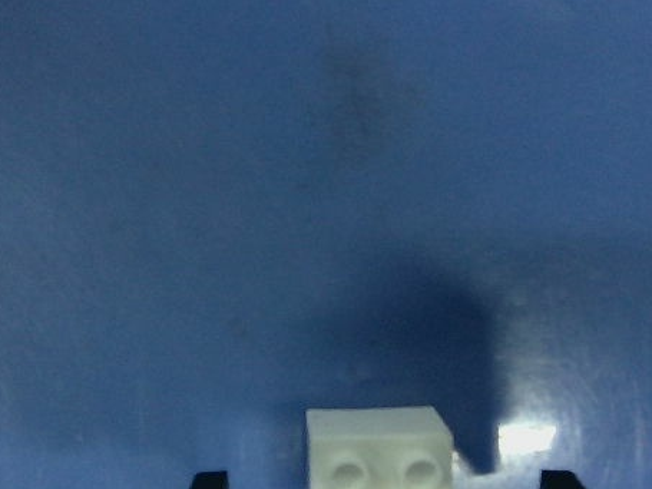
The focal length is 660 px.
The distance from the camera to the spot at (538, 370) is 19 centimeters.
The camera depth at the spot at (526, 402) is 19 centimeters.
In camera coordinates, the spot at (62, 6) has a depth of 17 centimeters.
Looking through the camera, the spot at (550, 103) is about 18 centimeters away.
The range from the camera to the spot at (221, 243) is 18 centimeters.
The depth of the spot at (7, 69) is 17 centimeters.
